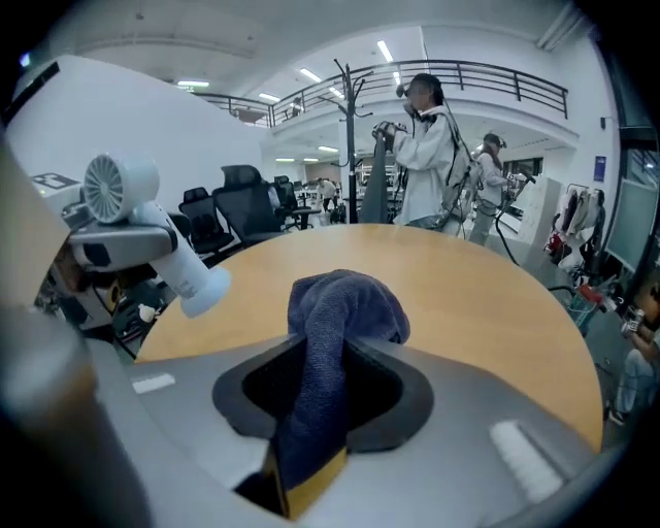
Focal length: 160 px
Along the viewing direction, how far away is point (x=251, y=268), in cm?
Roughly 41.5 cm.

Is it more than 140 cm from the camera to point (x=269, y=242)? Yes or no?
no

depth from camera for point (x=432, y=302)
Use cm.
Its depth is about 24.6 cm.

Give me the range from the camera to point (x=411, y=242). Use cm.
48.6 cm, roughly.

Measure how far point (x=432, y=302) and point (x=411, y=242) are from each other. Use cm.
That's roughly 29.1 cm.

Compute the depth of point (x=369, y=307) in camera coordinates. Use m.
0.114 m, roughly.

